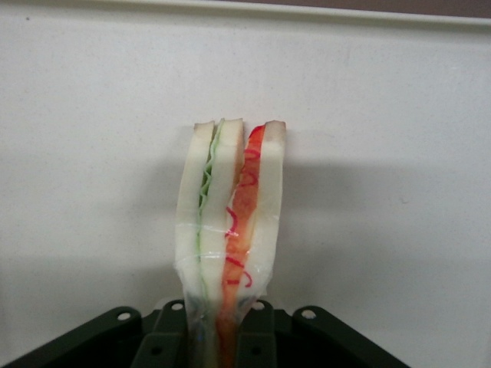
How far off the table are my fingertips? The drop is 2.9 centimetres.
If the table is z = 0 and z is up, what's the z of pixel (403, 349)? It's 0.0 centimetres up.
